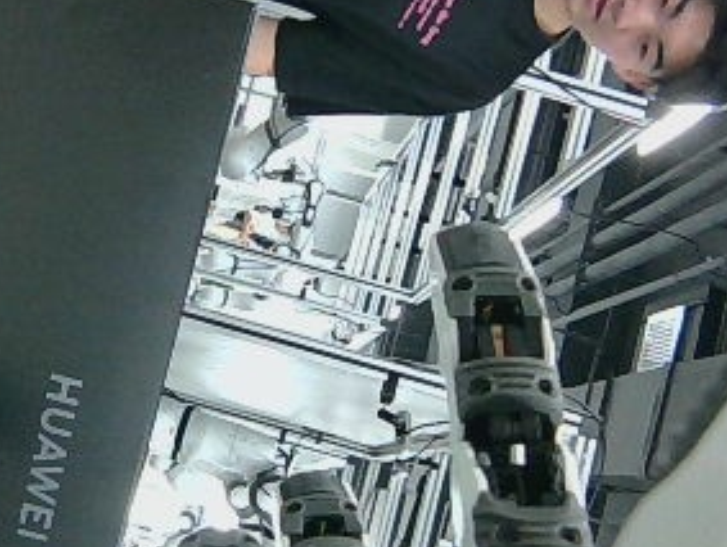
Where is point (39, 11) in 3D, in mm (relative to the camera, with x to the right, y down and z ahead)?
(-160, -130, 580)

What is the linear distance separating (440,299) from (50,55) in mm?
426

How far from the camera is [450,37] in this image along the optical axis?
1.703m

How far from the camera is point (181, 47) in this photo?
22.78 inches

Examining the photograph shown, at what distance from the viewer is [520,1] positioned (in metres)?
1.688

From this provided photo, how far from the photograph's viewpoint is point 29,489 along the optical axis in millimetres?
654

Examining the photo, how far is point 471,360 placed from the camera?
0.654 ft

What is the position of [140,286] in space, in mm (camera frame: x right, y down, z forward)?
(-117, 7, 615)

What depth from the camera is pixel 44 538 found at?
66.2 cm

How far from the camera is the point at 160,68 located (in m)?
0.582

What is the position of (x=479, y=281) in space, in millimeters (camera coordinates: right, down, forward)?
(19, 1, 205)

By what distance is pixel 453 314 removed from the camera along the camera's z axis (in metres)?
0.205

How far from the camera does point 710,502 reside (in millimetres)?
77
